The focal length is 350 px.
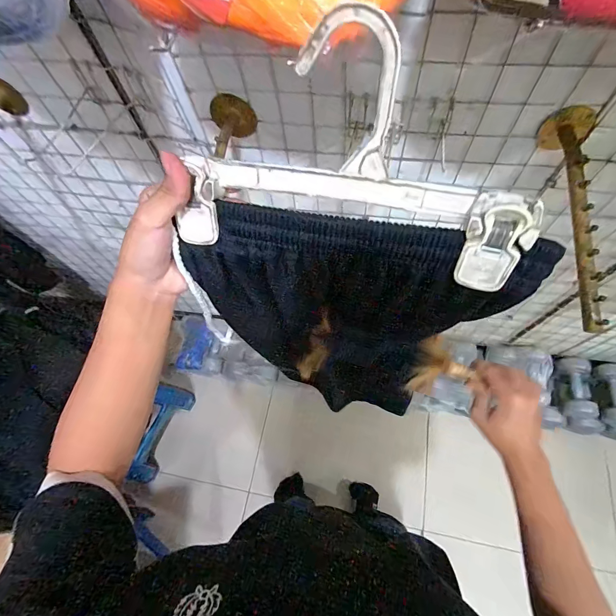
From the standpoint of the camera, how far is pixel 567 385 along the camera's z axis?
1211 mm

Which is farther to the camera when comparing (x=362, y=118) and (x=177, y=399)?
(x=177, y=399)

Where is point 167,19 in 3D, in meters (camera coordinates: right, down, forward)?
(-0.123, -0.253, 0.306)

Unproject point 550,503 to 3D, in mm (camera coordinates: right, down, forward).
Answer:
(260, 210, 370)

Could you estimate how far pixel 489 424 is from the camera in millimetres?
433

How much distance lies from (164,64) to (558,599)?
79.5 cm

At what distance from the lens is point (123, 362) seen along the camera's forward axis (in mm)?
298

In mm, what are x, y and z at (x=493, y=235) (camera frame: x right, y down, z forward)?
(114, -44, 212)

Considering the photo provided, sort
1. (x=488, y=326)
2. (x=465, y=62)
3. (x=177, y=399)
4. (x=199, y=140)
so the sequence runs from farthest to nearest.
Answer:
(x=177, y=399) → (x=488, y=326) → (x=199, y=140) → (x=465, y=62)

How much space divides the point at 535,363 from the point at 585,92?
958 millimetres

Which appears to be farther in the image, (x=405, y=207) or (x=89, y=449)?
(x=89, y=449)

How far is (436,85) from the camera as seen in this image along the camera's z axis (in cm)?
47.2

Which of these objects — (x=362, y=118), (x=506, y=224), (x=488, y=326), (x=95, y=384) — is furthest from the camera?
(x=488, y=326)

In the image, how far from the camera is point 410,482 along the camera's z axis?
4.200 feet

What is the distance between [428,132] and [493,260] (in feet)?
1.283

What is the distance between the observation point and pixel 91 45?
49.2 centimetres

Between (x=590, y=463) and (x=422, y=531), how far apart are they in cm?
60.9

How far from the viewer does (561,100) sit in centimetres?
46.3

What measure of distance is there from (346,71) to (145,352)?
45.1 cm

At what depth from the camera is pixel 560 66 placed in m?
0.425

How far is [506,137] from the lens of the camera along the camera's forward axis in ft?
1.718

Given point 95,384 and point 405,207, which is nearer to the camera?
point 405,207

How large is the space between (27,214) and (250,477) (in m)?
1.083
